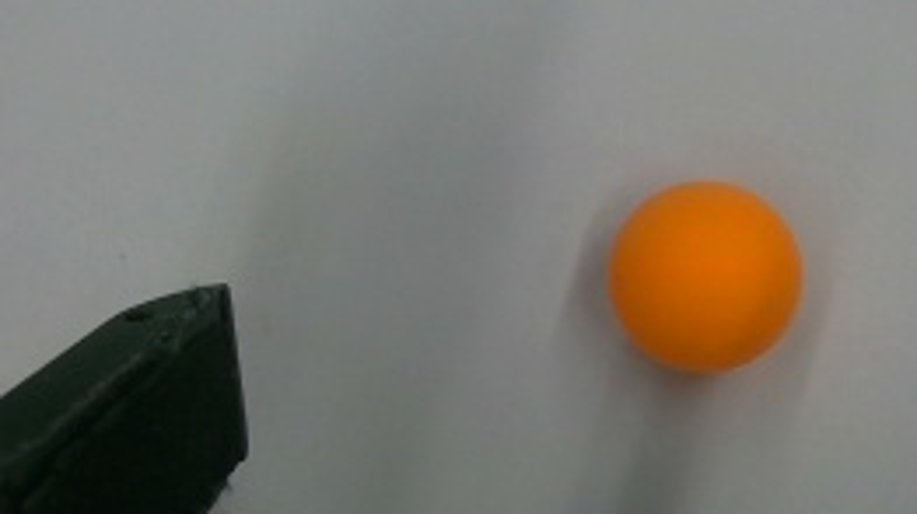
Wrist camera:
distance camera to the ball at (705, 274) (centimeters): 15.0
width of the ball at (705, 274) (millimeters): 40
